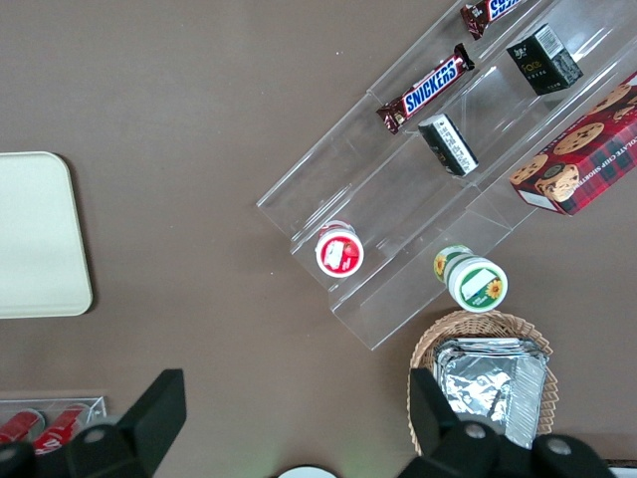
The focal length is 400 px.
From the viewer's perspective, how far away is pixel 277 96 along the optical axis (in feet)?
1.803

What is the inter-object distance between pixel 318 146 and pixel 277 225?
0.431ft

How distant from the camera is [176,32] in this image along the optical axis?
0.529m

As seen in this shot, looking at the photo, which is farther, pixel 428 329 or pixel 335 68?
pixel 428 329

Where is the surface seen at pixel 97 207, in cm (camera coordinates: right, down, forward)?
(-33.5, -4.2, 58.4)

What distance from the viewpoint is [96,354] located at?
64.3 cm

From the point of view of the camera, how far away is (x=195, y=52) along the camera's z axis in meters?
0.535

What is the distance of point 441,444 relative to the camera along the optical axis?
3.84 inches

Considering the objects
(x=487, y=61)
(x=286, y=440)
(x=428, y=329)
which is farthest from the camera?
(x=286, y=440)

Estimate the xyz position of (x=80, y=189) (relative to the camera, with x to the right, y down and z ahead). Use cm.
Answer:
(-35.4, -6.7, 57.7)

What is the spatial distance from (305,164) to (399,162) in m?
0.137

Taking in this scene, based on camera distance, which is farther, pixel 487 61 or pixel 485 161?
pixel 485 161

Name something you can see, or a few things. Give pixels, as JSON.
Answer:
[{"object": "tray", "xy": [40, 238]}]

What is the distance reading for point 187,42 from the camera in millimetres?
532

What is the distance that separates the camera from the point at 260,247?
59.9 centimetres

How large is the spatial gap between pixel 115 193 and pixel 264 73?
0.277 meters

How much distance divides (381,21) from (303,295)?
1.328 feet

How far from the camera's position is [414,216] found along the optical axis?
1.945 ft
